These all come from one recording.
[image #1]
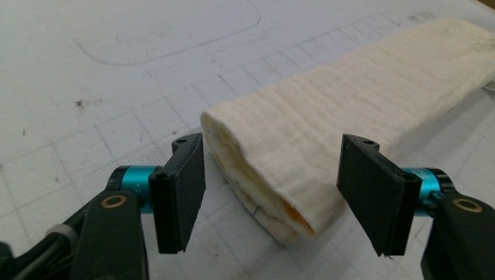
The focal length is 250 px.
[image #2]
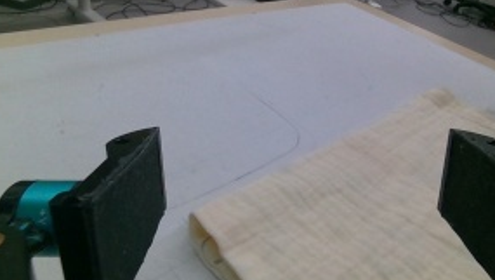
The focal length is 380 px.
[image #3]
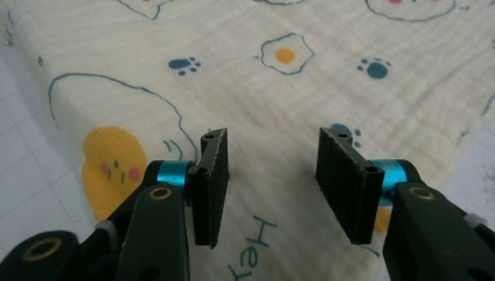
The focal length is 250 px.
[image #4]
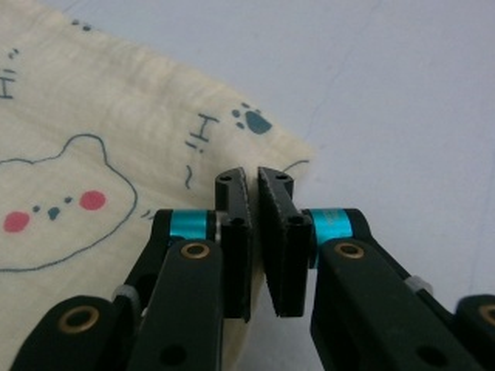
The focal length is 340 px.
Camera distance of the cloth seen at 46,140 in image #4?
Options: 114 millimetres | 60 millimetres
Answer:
114 millimetres
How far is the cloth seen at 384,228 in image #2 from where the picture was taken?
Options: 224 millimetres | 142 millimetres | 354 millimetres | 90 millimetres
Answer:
224 millimetres
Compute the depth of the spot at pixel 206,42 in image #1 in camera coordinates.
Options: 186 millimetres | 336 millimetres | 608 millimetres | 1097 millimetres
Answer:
186 millimetres
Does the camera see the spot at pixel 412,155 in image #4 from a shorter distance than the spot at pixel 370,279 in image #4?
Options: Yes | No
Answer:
No
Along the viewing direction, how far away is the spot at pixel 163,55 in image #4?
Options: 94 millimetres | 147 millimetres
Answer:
147 millimetres
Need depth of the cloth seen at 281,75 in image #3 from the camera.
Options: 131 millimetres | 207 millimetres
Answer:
131 millimetres
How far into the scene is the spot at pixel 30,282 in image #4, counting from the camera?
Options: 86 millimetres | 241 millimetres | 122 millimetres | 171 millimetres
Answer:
86 millimetres
